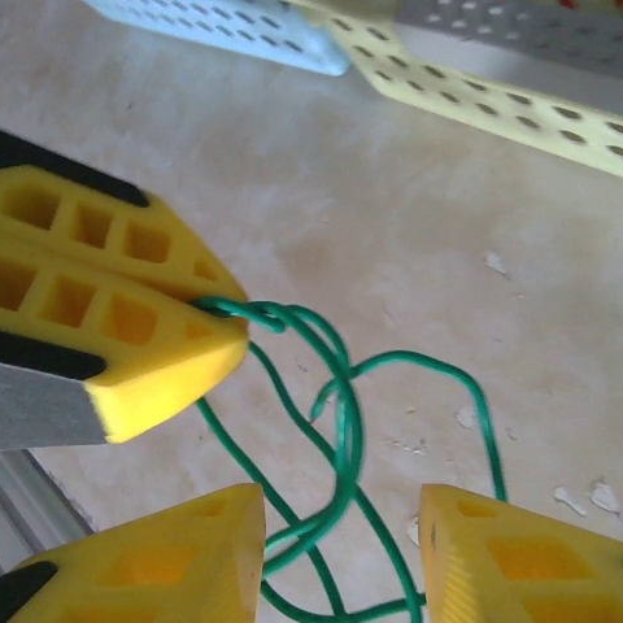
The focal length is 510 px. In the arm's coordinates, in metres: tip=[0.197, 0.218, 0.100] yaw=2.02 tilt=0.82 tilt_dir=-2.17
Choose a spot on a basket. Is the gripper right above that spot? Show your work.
Basket: at (265, 29)
Going straight down, the gripper lands at: (468, 477)
Error right in the picture ≈ -0.062 m
Error up in the picture ≈ 0.176 m
Picture right, in the arm's axes = (cos(yaw), sin(yaw)) = (cos(2.02), sin(2.02)) = (-0.434, 0.901)
Picture up, in the arm's axes = (-sin(yaw), cos(yaw)) = (-0.901, -0.434)
Move = error right × picture right + error up × picture up = -0.062 × (-0.434, 0.901) + 0.176 × (-0.901, -0.434) = (-0.132, -0.132) m
Target = tip + move = (0.197, 0.218) + (-0.132, -0.132) = (0.065, 0.086) m
Distance to move = √((-0.132)² + (-0.132)²) = 0.187 m
Lined up (within 0.02 m)? 0.187 ≥ 0.02, so no
